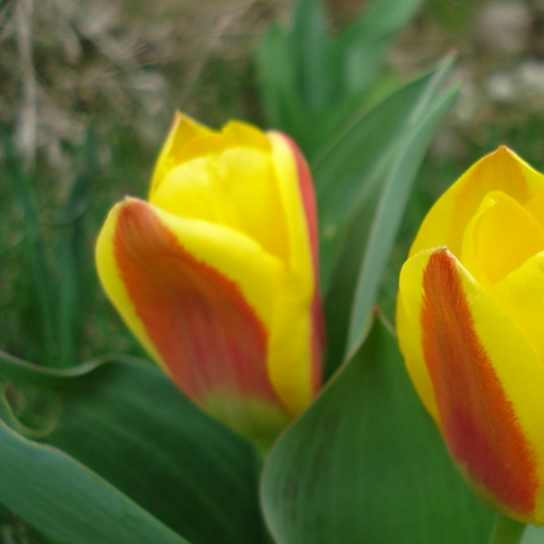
Q: Depth of the green leaf at (x=369, y=200) from the viewer? Round it. Don't use digits.
A: twenty-six centimetres
Q: What's the camera depth reading for pixel (x=222, y=397)? Round it. Don't use digits.
A: twenty-three centimetres
Q: How far off is the broad green leaf at (x=374, y=490) from whoever took this picture? Round it. Don't use digits.
A: twenty-three centimetres
Q: What depth would a depth sensor at the camera report for pixel (x=222, y=282)? Round it. Don't use digits.
A: twenty-one centimetres
Q: Can you measure the green leaf at (x=369, y=200) to the broad green leaf at (x=374, y=490)? Round it. Don't use digits.
A: seven centimetres
Q: Quick check: how far is pixel (x=253, y=429) from pixel (x=389, y=381)? Round it. Don't use digits.
A: three centimetres
